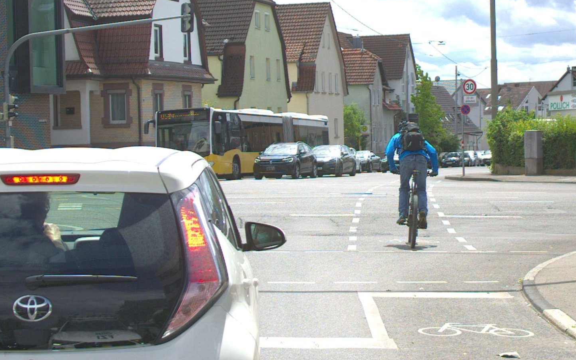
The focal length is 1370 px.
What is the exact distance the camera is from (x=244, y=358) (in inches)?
192

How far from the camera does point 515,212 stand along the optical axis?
27318 millimetres

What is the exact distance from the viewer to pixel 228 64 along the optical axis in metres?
75.1

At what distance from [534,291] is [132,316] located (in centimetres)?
925

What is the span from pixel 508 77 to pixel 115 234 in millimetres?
53591

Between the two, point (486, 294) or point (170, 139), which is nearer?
point (486, 294)

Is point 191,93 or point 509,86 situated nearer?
point 509,86

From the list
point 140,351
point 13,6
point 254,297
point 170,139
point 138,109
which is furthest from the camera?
point 138,109

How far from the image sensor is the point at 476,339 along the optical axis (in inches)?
417

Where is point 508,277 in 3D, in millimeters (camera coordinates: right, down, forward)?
(2470, 1082, 15324)

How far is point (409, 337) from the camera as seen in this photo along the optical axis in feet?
34.7

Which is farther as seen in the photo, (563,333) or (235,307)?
(563,333)

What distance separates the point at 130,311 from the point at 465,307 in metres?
7.97

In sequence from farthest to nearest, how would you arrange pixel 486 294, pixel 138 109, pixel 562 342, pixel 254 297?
1. pixel 138 109
2. pixel 486 294
3. pixel 562 342
4. pixel 254 297

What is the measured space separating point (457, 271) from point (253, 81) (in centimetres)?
5960

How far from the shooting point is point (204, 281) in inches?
196

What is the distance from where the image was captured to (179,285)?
483cm

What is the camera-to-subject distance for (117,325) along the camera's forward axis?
15.8ft

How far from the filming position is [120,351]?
490cm

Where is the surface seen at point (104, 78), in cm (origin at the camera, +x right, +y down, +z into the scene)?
(-817, -447, 6102)

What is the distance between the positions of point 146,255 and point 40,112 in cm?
4830

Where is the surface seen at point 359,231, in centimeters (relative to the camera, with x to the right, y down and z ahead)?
(116, 84, 2224)

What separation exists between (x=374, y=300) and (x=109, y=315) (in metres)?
8.25
